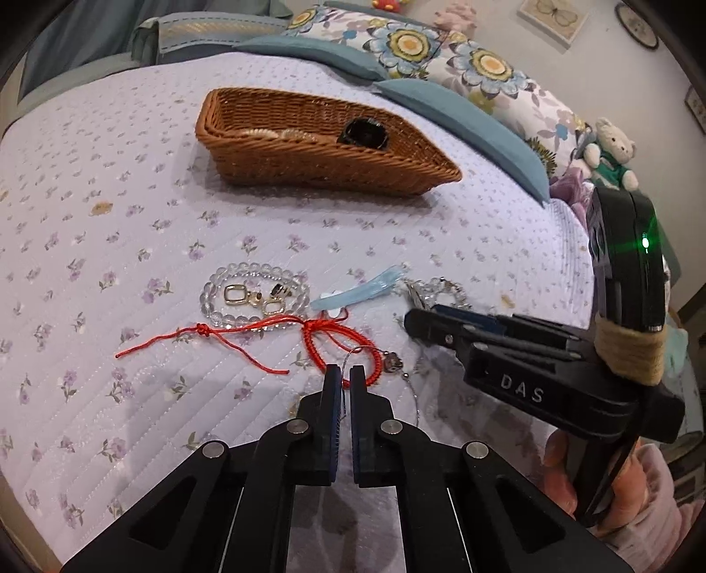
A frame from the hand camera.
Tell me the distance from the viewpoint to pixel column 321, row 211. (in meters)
0.236
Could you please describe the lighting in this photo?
Soft indoor light, somewhat dim
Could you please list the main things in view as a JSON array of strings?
["wicker basket", "red cord bracelet", "clear beaded bracelet", "light blue tassel", "floral quilt", "pillows", "stuffed toy", "black gripper marked DAS", "hand"]
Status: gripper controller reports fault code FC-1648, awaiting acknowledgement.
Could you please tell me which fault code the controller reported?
The controller reported fault code FC-1648.
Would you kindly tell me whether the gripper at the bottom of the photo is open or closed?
Nearly closed, with a narrow gap
